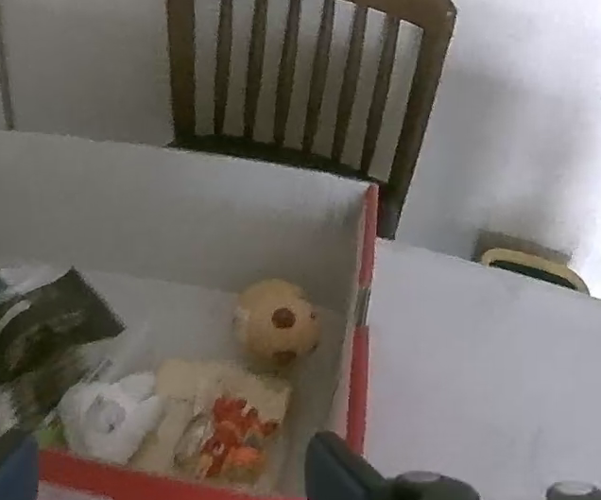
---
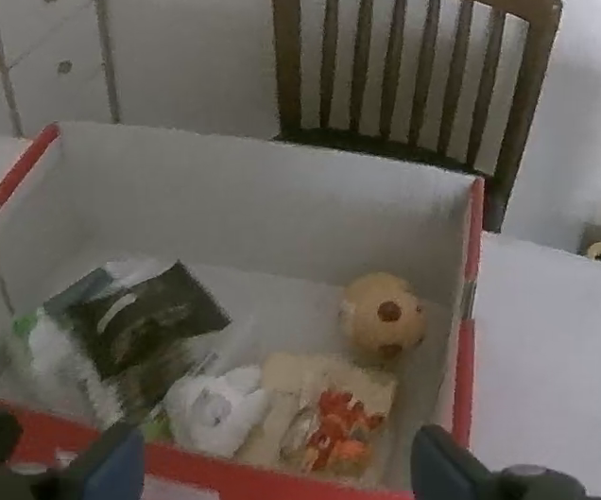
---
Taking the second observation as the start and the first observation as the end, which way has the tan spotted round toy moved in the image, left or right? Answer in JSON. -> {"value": "left"}
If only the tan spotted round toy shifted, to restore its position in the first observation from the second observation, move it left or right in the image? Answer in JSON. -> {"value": "left"}
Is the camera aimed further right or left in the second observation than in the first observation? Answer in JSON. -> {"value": "left"}
